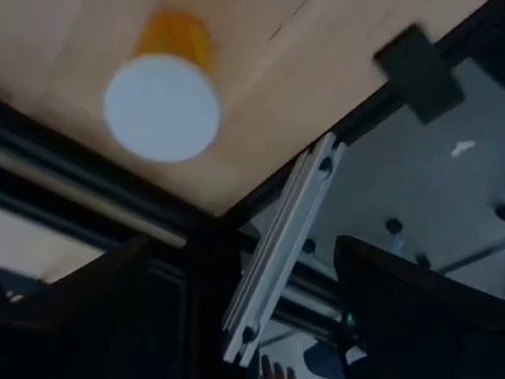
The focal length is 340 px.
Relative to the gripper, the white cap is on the left.
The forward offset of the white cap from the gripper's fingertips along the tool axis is four centimetres.
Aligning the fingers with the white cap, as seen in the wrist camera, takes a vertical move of four centimetres up.
